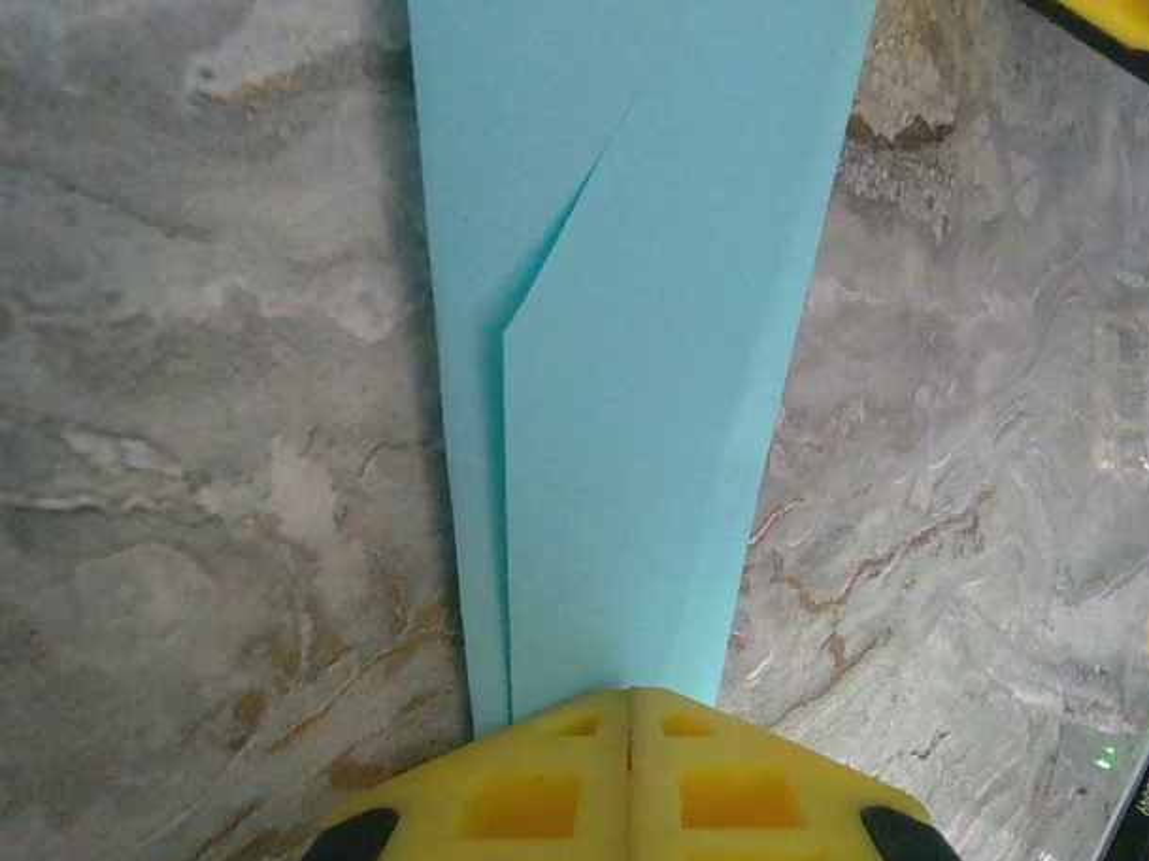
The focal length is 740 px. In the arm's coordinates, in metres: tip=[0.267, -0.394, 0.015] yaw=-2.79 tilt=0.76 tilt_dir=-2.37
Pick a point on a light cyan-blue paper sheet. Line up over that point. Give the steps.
Light cyan-blue paper sheet: at (631, 155)
Where the gripper would land: (611, 725)
Offset right in the picture ≈ -0.001 m
Offset up in the picture ≈ 0.069 m
Picture right, in the arm's axes = (cos(yaw), sin(yaw)) = (cos(-2.79), sin(-2.79)) = (-0.939, -0.344)
Picture up, in the arm's axes = (-sin(yaw), cos(yaw)) = (0.344, -0.939)
Move = offset right × picture right + offset up × picture up = -0.001 × (-0.939, -0.344) + 0.069 × (0.344, -0.939) = (0.025, -0.064) m
Goal = tip + move = (0.267, -0.394) + (0.025, -0.064) = (0.292, -0.458) m
Length of the move = √(0.025² + (-0.064)²) = 0.069 m
Already lined up (within 0.02 m)? 0.069 ≥ 0.02, so no
